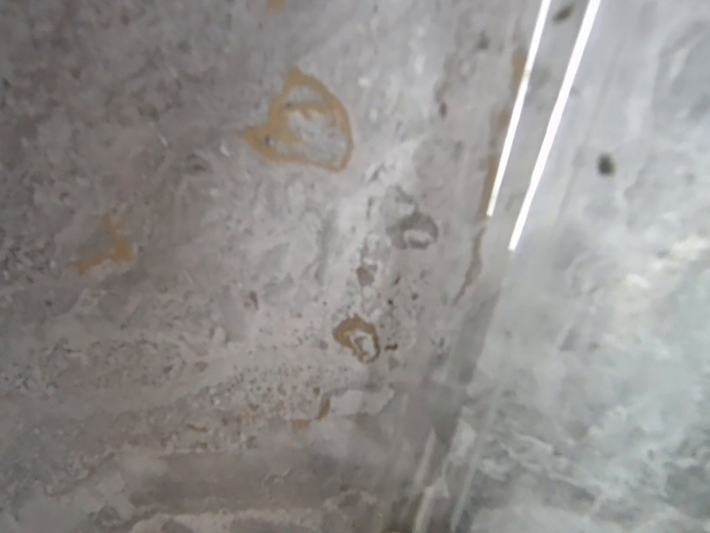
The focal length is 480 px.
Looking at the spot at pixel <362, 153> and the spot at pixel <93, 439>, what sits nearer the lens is the spot at pixel <362, 153>.
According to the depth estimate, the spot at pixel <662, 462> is 8.0 cm from the camera.
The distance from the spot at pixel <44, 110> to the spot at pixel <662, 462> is 11.8 cm.
